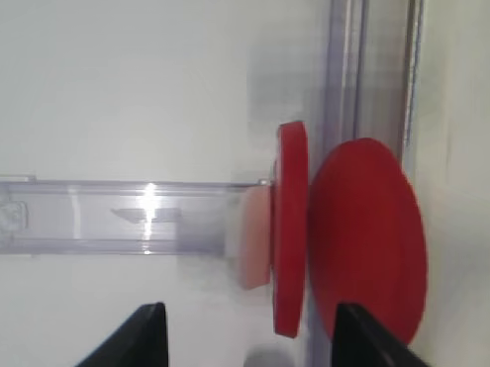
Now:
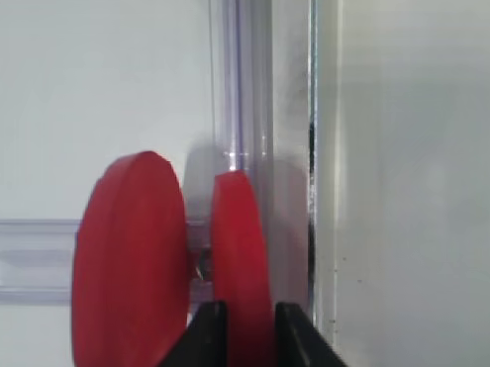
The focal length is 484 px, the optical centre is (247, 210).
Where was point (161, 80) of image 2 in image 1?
[267, 65]
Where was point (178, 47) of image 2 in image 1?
[283, 38]
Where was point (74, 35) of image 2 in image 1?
[194, 24]
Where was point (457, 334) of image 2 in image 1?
out of view
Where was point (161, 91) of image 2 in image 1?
[267, 74]
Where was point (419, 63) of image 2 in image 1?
[479, 59]
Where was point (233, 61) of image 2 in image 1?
[329, 52]
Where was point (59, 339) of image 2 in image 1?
[166, 285]
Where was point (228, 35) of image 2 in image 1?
[326, 29]
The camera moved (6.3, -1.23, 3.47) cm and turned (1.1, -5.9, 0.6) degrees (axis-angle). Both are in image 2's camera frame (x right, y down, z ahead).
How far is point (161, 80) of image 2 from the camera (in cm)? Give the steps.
Match in image 1: (267, 65)
Lens distortion: small
Without the rotation = (267, 65) rotated by (-1.1, 5.9, -0.6) degrees = (316, 73)
Parallax in x = 316 − 161 = 155 px
Pixels from centre = 316 − 247 = 69 px
Depth = (focal length × move right − pixels from centre × move ahead) ÷ parallax = (484 × 6.3 − 69 × 3.47) ÷ 155 = (3049.2 − 239.43) ÷ 155 = 2809.77 ÷ 155 = 18.1 cm
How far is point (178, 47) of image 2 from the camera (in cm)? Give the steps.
Match in image 1: (283, 38)
Lens distortion: small
Without the rotation = (283, 38) rotated by (-1.1, 5.9, -0.6) degrees = (331, 46)
Parallax in x = 331 − 178 = 153 px
Pixels from centre = 331 − 247 = 84 px
Depth = (focal length × move right − pixels from centre × move ahead) ÷ parallax = (484 × 6.3 − 84 × 3.47) ÷ 153 = (3049.2 − 291.48) ÷ 153 = 2757.72 ÷ 153 = 18.0 cm
